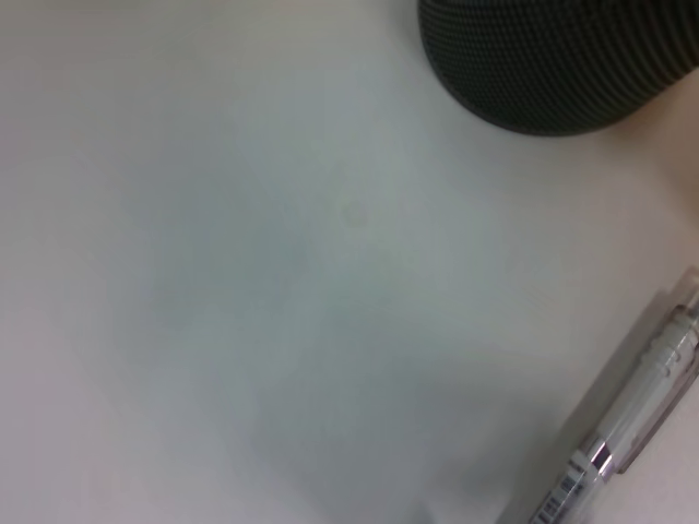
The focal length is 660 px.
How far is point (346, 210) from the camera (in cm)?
19.7
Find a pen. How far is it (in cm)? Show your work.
Pixel: (639, 419)
Opposite edges: (613, 402), (654, 431)
Size in pixels = √((654 - 613)² + (431 - 402)²) = 50 px
Physical size ≈ 1.4 cm
Distance = focal length × physical size / size in pixels = 660 × 1.4 / 50 = 18.5 cm
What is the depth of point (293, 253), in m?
0.197
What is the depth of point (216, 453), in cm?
19.7
